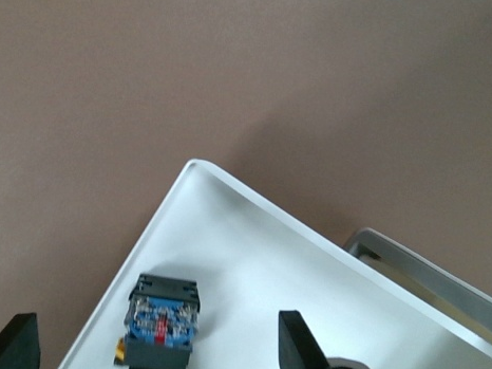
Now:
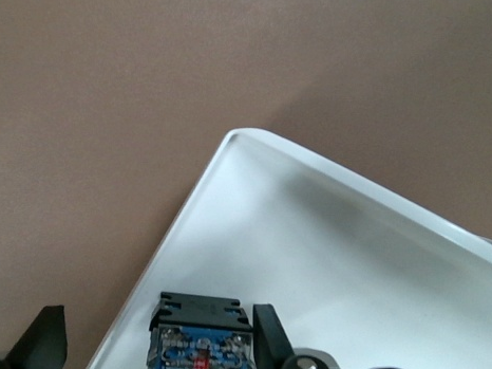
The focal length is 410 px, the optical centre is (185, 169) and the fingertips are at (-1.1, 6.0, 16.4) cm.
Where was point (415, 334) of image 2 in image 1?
[322, 311]
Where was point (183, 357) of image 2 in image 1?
[148, 319]
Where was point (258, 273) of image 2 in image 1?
[208, 262]
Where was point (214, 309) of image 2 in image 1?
[175, 287]
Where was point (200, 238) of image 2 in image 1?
[168, 236]
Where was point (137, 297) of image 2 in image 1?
[121, 277]
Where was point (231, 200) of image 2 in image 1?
[192, 210]
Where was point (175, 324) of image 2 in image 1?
[144, 295]
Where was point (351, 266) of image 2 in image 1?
[275, 261]
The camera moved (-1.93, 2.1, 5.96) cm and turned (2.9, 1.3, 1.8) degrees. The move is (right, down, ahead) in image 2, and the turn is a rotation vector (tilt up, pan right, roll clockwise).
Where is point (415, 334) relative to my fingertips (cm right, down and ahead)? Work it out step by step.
In image 1: (322, 311)
Lens distortion: small
With the camera's turn undone = (322, 311) rotated by (-2.9, -1.3, -1.8) degrees = (319, 329)
Parallax in x = 319 - 415 = -96 px
Pixels from centre = 319 - 185 = 134 px
Depth = (focal length * move right - pixels from centre * move ahead) / parallax = (410 * (-1.93) - 134 * 5.96) / (-96) = (-791.3 - 798.64) / (-96) = -1589.94 / (-96) = 16.6 cm
Right of the camera = (x - centre x) * depth / focal length = (415 - 185) * 16.6 / 410 = 9.3 cm
Down from the camera = (y - centre y) * depth / focal length = (334 - 169) * 16.6 / 410 = 6.7 cm
Offset = (right, down, depth) - fingertips = (9.3, 6.7, 16.6) - (-1.1, 6.0, 16.4) = (10.4, 0.7, 0.2) cm
Would the fingertips close on that exact spot? no
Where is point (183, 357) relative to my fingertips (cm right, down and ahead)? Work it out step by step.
In image 1: (148, 319)
Lens distortion: small
With the camera's turn undone = (148, 319) rotated by (-2.9, -1.3, -1.8) degrees = (143, 345)
Parallax in x = 143 - 183 = -40 px
Pixels from centre = 143 - 185 = -42 px
Depth = (focal length * move right - pixels from centre * move ahead) / parallax = (410 * (-1.93) - (-42) * 5.96) / (-40) = (-791.3 - (-250.32)) / (-40) = -540.98 / (-40) = 13.5 cm
Right of the camera = (x - centre x) * depth / focal length = (183 - 185) * 13.5 / 410 = -0.1 cm
Down from the camera = (y - centre y) * depth / focal length = (357 - 169) * 13.5 / 410 = 6.2 cm
Offset = (right, down, depth) - fingertips = (-0.1, 6.2, 13.5) - (-1.1, 6.0, 16.4) = (1.0, 0.2, -2.9) cm
Would the fingertips close on that exact spot? maybe
